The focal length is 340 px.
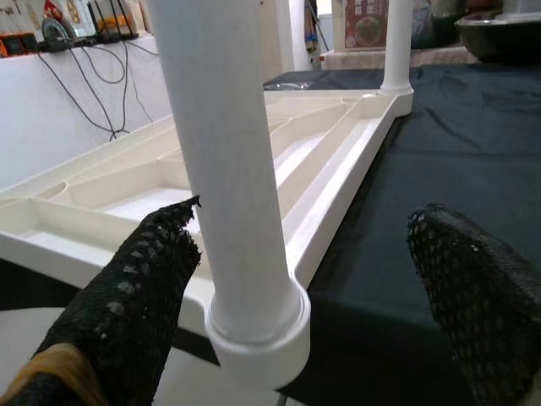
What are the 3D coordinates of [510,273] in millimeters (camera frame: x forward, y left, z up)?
(64, -45, -14)

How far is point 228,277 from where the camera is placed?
0.142m

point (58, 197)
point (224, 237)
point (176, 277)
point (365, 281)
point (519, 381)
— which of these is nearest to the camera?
point (519, 381)

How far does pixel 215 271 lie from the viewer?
0.478ft

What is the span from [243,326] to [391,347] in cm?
9.5

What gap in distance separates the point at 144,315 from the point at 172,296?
14 millimetres

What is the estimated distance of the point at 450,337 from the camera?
0.264 ft

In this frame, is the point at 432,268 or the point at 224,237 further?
the point at 224,237

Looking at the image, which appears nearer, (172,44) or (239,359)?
(172,44)

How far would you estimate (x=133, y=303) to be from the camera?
0.063 metres

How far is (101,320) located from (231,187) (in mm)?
72

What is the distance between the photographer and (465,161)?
14.50 inches

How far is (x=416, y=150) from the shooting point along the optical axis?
0.406m

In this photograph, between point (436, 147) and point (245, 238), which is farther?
point (436, 147)

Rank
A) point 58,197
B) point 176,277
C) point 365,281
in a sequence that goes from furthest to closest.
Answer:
point 58,197, point 365,281, point 176,277

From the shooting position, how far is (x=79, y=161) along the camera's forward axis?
38.2cm

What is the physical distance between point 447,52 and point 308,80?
0.515m

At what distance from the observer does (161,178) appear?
369 mm

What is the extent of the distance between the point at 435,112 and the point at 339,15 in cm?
81.2

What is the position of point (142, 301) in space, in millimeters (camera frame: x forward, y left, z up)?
(66, 25, -20)

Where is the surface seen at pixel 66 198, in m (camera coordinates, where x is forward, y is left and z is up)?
(0.325, 0.194, 0.002)

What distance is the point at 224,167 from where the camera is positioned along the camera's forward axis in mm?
121

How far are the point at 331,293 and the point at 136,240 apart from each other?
0.165m
